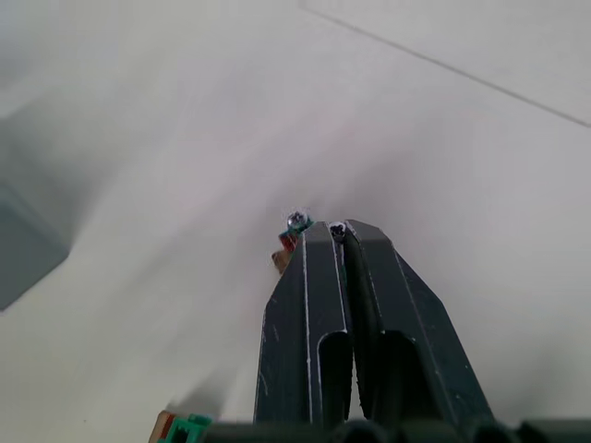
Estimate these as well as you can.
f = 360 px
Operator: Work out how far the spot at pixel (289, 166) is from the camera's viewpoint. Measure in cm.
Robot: About 15.4 centimetres
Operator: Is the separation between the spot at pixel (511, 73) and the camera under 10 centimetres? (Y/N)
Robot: N
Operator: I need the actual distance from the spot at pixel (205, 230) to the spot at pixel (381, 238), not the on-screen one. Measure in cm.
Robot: About 8.3 centimetres
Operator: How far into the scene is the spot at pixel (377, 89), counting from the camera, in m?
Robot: About 0.175 metres
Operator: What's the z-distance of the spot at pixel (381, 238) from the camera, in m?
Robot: About 0.078 metres
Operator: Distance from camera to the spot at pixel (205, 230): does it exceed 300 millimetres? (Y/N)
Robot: N
